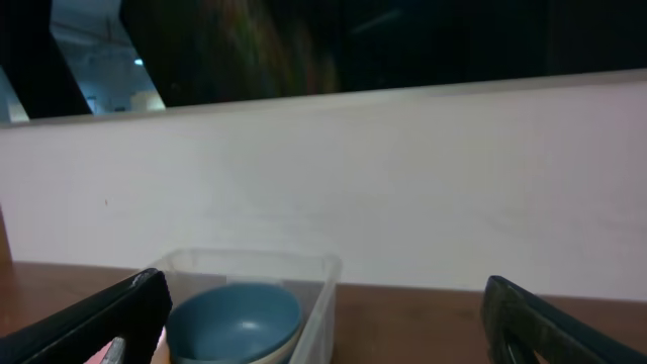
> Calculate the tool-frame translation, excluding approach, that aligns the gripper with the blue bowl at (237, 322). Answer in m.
Shift 0.114 m left and 0.284 m down.
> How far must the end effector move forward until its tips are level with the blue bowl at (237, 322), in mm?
Still 248 mm.
